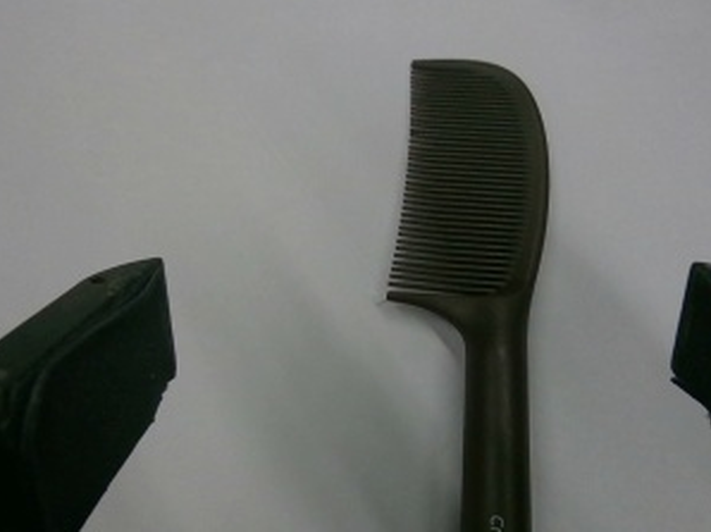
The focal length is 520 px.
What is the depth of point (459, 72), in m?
0.209
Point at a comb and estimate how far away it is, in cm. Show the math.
Position in the image: (485, 211)
Edge pixels: (387, 291), (530, 299)
Span in pixels = √((530 − 387)² + (299 − 291)²) = 143 px
Actual span ≈ 4.6 cm
Depth = focal length × actual span / span in pixels = 520 × 4.6 / 143 = 16.7 cm
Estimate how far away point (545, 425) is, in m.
0.159
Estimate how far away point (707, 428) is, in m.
0.160
